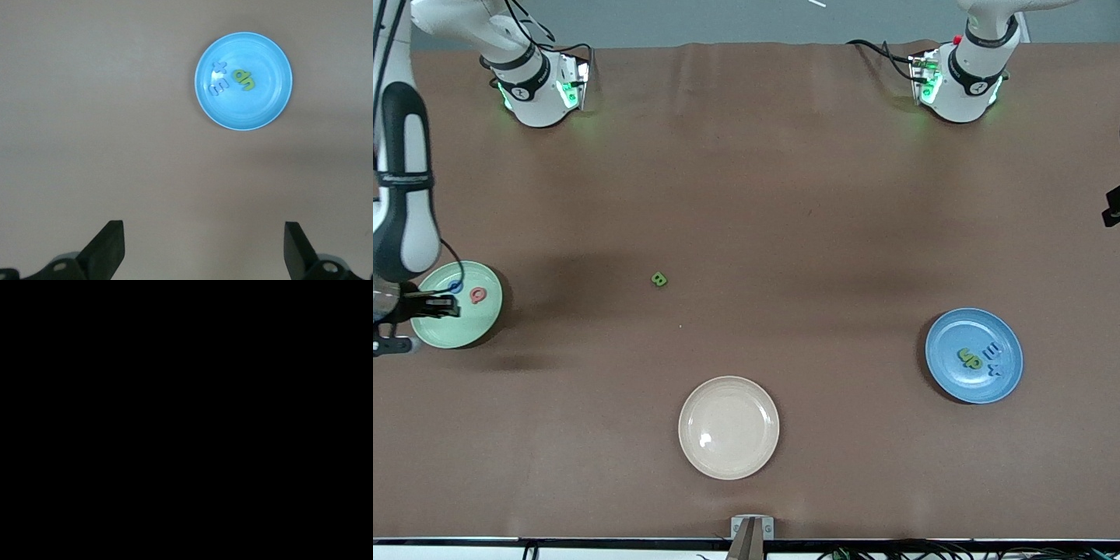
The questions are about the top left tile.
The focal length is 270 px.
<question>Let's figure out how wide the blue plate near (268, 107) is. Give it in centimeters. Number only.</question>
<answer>20.3</answer>
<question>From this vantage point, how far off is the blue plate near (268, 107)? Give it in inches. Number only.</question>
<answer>22.9</answer>
